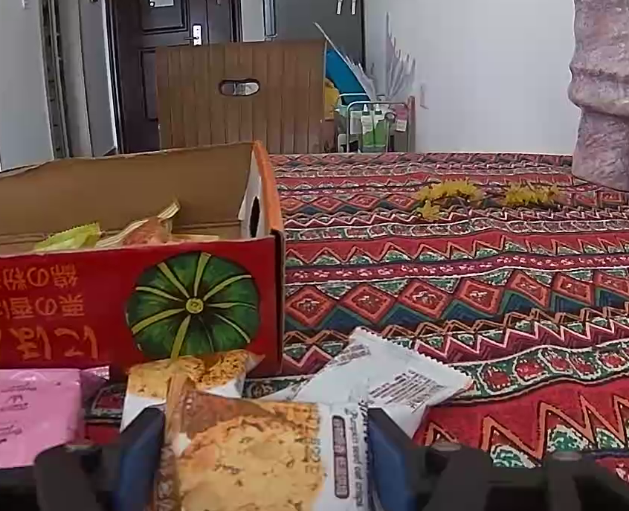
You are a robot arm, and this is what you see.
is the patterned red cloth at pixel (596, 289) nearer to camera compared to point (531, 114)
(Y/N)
Y
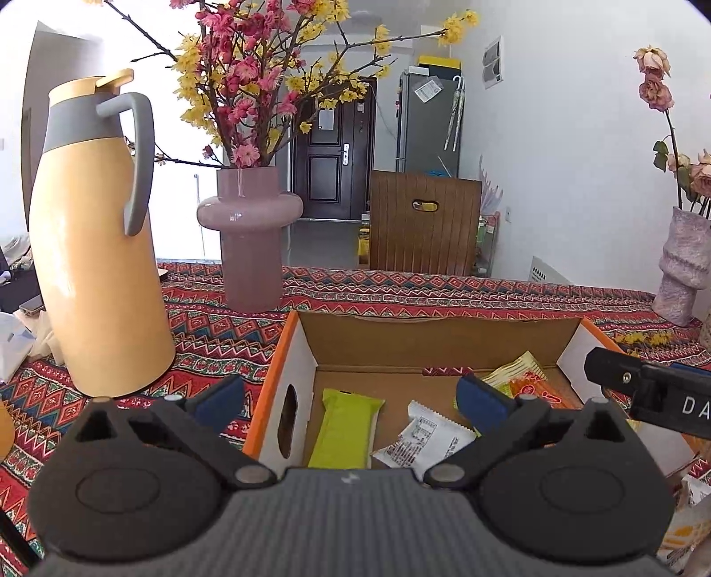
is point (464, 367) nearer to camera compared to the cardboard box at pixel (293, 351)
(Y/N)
N
